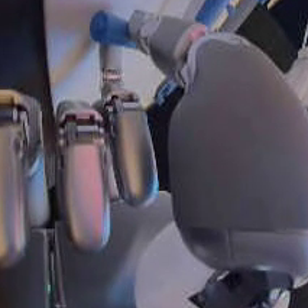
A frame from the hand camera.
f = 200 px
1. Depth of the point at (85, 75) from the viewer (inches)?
about 5.8 inches
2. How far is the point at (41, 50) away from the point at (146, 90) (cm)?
about 23.2 centimetres
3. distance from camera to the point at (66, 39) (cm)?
about 10.0 centimetres
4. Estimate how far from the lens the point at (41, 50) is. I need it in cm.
about 9.7 centimetres
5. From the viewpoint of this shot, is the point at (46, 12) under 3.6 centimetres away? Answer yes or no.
no
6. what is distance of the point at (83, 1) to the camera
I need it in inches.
about 3.4 inches
